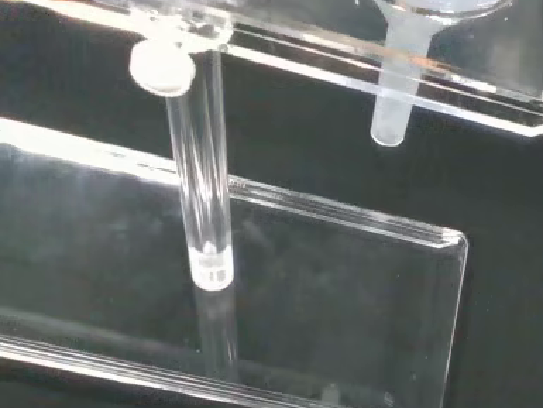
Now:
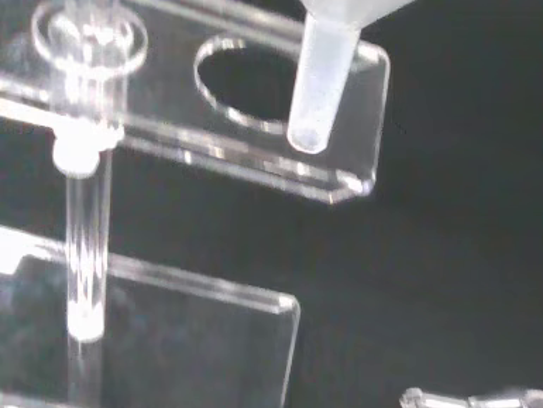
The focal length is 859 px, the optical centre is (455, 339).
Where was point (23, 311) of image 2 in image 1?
[138, 253]
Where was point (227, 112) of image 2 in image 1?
[374, 1]
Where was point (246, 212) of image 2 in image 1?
hidden
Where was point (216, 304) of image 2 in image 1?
[367, 240]
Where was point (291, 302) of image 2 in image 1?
[457, 239]
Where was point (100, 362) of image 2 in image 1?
[231, 318]
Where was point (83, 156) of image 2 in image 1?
[174, 68]
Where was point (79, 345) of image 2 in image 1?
[206, 297]
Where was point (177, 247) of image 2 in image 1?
[322, 169]
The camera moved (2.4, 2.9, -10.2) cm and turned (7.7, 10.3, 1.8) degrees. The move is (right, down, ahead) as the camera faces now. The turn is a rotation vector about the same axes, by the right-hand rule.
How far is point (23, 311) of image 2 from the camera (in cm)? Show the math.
Match in image 1: (138, 253)
Lens distortion: small
With the camera's turn undone = (138, 253) rotated by (-7.7, -10.3, -1.8) degrees = (-52, 380)
Parallax in x = -52 - 23 = -75 px
Pixels from centre = -52 - 455 = -507 px
Depth = (focal length * move right - pixels from centre * move ahead) / parallax = (859 * 2.4 - (-507) * (-10.2)) / (-75) = (2061.6 - 5171.4) / (-75) = -3109.8 / (-75) = 41.5 cm
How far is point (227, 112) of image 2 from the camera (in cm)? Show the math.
Match in image 1: (374, 1)
Lens distortion: small
With the camera's turn undone = (374, 1) rotated by (-7.7, -10.3, -1.8) degrees = (212, 125)
Parallax in x = 212 - 227 = -15 px
Pixels from centre = 212 - 455 = -243 px
Depth = (focal length * move right - pixels from centre * move ahead) / parallax = (859 * 2.4 - (-243) * (-10.2)) / (-15) = (2061.6 - 2478.6) / (-15) = -417 / (-15) = 27.8 cm
